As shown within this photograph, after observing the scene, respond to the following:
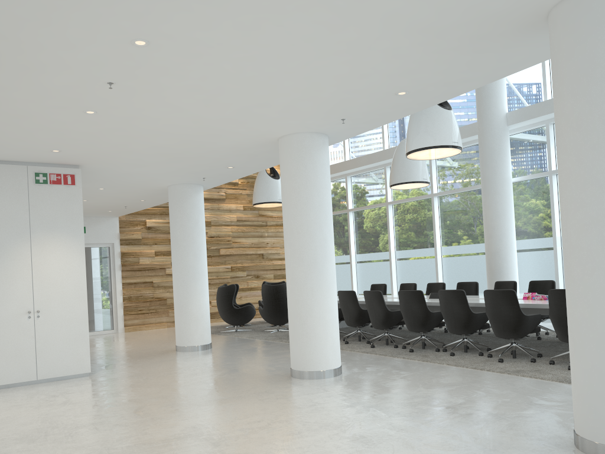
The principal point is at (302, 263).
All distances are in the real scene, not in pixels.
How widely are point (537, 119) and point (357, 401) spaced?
8.45m

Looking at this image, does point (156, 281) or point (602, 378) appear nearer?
point (602, 378)

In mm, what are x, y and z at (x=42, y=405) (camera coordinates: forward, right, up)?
(5952, -2950, -1611)

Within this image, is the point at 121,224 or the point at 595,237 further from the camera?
the point at 121,224

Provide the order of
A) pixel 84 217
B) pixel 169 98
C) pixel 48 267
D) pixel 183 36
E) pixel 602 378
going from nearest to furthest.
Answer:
pixel 602 378 → pixel 183 36 → pixel 169 98 → pixel 48 267 → pixel 84 217

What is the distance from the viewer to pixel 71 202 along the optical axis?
762 centimetres

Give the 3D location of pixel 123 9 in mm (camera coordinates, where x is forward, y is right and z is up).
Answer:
(3377, -1152, 1637)

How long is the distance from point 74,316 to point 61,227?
4.24 ft

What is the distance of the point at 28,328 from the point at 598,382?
6881 millimetres

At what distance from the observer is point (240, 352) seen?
364 inches

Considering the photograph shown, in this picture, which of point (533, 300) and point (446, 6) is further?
point (533, 300)

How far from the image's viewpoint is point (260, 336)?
11238 mm

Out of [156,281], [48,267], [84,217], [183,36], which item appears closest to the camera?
[183,36]

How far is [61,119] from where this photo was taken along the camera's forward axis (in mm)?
5557

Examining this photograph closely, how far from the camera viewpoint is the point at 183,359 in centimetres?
873

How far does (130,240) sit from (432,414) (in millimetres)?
11307

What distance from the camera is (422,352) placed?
8071 millimetres

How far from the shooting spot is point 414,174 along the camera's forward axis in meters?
11.1

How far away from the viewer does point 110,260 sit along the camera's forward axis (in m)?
14.0

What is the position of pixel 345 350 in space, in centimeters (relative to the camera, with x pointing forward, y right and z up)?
(871, 72, -145)

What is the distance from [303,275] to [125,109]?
9.16ft

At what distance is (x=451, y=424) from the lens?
14.4 ft

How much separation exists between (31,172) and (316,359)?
4757mm
